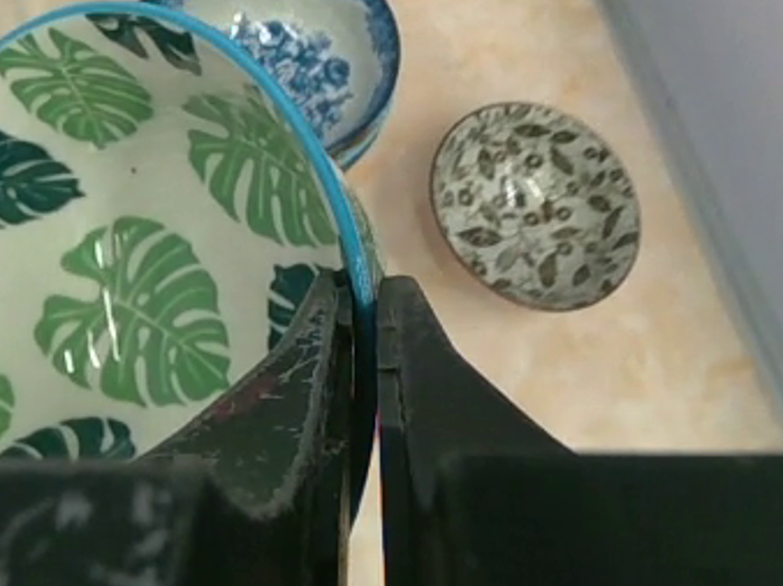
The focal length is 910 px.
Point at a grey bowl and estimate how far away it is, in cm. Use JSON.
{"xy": [538, 200], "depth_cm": 52.1}
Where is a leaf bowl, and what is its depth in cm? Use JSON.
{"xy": [96, 251], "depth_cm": 20.4}
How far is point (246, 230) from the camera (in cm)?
19.6
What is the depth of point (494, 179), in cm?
51.9
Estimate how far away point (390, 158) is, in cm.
52.3
